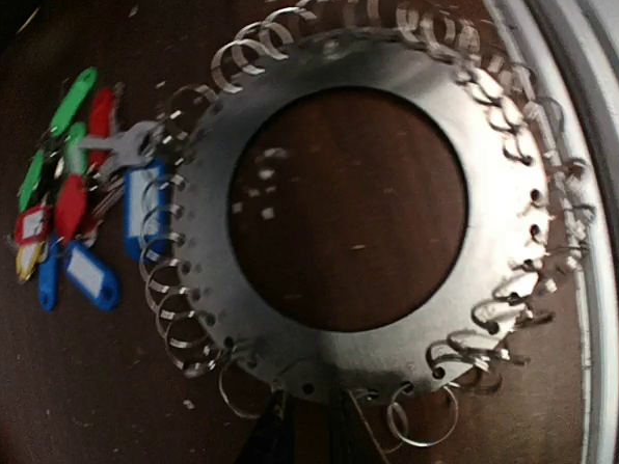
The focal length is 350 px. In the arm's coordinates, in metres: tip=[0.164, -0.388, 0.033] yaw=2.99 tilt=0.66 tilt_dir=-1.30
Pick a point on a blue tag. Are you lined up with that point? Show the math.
Blue tag: pixel (93, 277)
Where the gripper would land if it went straight down: (329, 385)
Gap right in the picture ≈ -0.117 m
Gap up in the picture ≈ 0.035 m
Picture right, in the arm's axes = (cos(yaw), sin(yaw)) = (cos(2.99), sin(2.99)) = (-0.989, 0.151)
Picture up, in the arm's axes = (-sin(yaw), cos(yaw)) = (-0.151, -0.989)
Move = gap right · picture right + gap up · picture up = -0.117 · (-0.989, 0.151) + 0.035 · (-0.151, -0.989) = (0.110, -0.052) m
Target = tip + move = (0.164, -0.388) + (0.110, -0.052) = (0.274, -0.440) m
Length of the move = √(0.110² + (-0.052)²) = 0.122 m
Lined up (within 0.02 m)? 0.122 ≥ 0.02, so no
